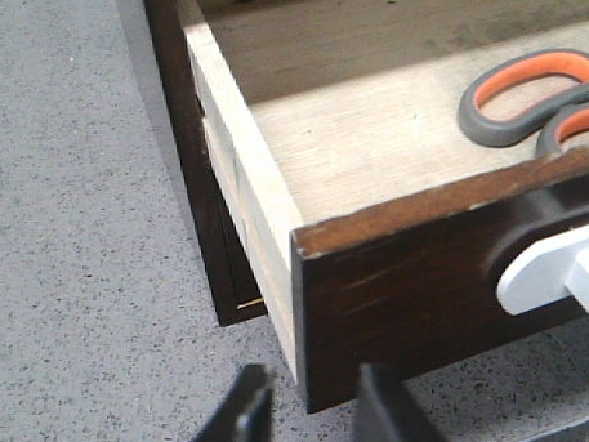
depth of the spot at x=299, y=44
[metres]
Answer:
Approximately 0.314 metres.
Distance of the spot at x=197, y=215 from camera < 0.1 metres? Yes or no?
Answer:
no
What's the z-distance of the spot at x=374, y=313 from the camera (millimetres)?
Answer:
Its depth is about 161 millimetres.
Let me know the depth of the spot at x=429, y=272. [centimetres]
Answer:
Close to 15.6 centimetres.
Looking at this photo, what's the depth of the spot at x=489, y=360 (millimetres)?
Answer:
Its depth is about 331 millimetres.
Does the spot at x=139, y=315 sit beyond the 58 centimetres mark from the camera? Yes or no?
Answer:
no
